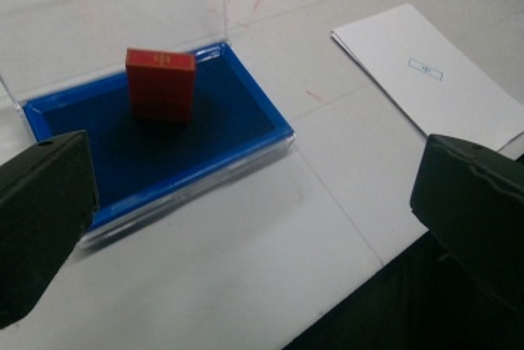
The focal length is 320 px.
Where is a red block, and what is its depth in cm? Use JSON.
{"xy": [161, 71], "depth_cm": 15.4}
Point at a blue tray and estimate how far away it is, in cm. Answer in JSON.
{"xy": [154, 157], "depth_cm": 17.5}
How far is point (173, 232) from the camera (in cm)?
17.3
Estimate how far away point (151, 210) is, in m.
0.17
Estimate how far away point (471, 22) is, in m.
0.32
